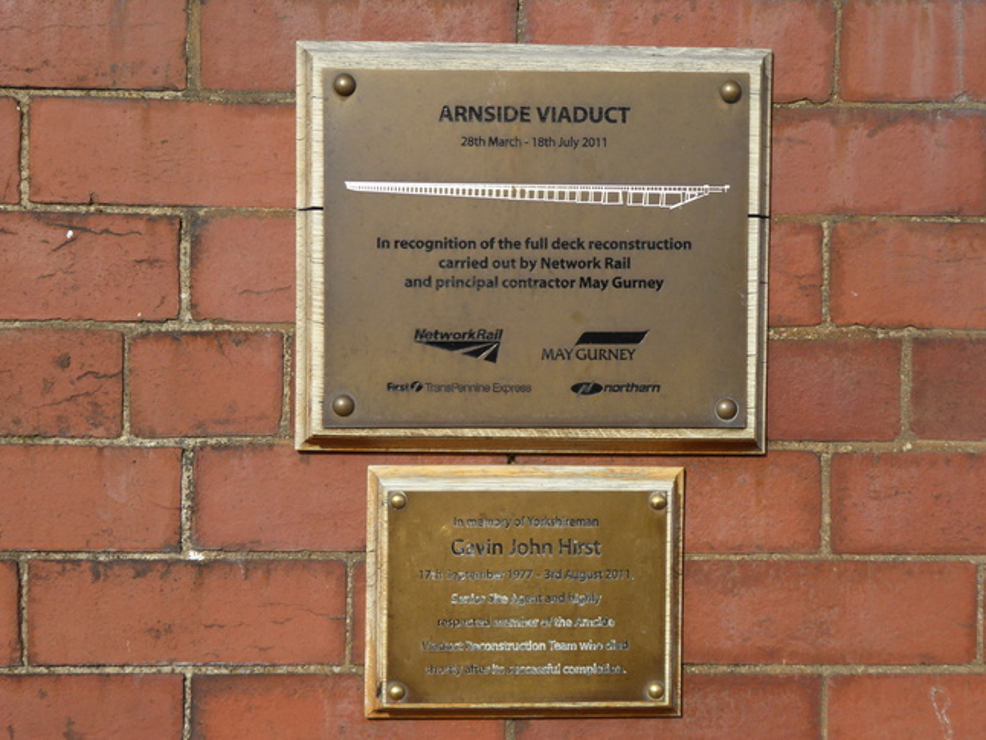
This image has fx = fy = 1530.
the large brass plaque @ [531, 250] distance from lens ... 108.4 cm
the red brick @ [186, 614] to the large brass plaque @ [531, 250] straight line ... 35.9 cm
d(point [199, 109], point [238, 264]) ... 11.4 cm
the red brick @ [186, 614] depth ... 109.5 cm
